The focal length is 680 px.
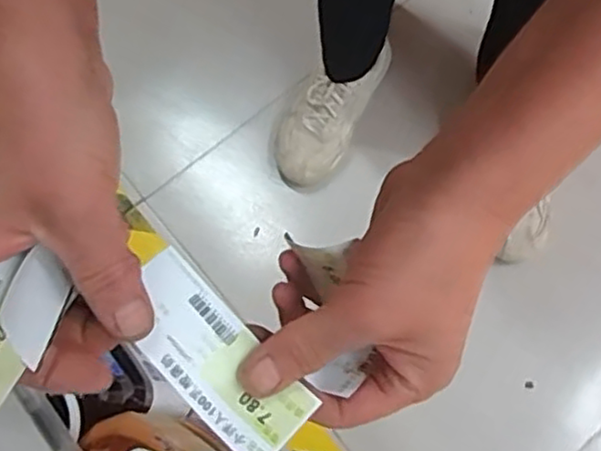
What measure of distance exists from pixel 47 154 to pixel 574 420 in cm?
79.6

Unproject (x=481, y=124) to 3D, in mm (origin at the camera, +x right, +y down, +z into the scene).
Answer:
(69, -38, 258)

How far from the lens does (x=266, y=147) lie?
3.073 feet

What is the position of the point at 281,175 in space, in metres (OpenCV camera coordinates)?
(-0.026, -0.067, 0.928)

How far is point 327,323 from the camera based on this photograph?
258 millimetres

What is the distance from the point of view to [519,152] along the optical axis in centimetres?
24.7

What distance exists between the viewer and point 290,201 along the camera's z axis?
0.921 meters

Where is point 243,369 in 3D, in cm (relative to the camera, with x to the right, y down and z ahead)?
(-2.2, 5.7, 27.1)

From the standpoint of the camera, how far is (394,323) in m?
0.254

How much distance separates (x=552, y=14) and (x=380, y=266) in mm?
119

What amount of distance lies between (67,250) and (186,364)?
6.5 cm

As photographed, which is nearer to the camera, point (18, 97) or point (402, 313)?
point (18, 97)

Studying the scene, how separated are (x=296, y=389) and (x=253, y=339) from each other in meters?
0.027

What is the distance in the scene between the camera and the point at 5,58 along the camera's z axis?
8.85 inches

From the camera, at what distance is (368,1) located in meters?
0.754

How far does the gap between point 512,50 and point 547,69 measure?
0.026 metres

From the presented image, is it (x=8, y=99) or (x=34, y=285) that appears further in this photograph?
(x=34, y=285)

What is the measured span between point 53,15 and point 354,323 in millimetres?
150

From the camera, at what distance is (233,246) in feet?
2.938

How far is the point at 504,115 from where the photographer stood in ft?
0.830

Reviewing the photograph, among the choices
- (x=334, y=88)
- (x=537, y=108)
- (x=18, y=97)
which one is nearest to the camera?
(x=18, y=97)

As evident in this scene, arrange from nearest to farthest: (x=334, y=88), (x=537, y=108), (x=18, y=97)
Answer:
(x=18, y=97)
(x=537, y=108)
(x=334, y=88)

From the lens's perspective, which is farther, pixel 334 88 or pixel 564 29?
pixel 334 88
